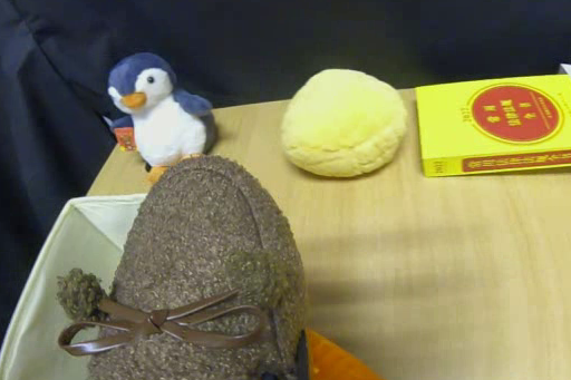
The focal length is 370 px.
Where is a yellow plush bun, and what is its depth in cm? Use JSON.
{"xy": [345, 117], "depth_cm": 43.3}
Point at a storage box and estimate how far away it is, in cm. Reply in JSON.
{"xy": [41, 376], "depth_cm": 25.1}
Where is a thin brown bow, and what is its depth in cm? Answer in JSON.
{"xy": [181, 318], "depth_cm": 11.6}
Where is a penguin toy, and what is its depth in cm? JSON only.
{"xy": [175, 130], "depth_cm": 53.7}
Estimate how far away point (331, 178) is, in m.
0.515
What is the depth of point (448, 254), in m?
0.388
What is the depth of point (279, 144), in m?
0.594
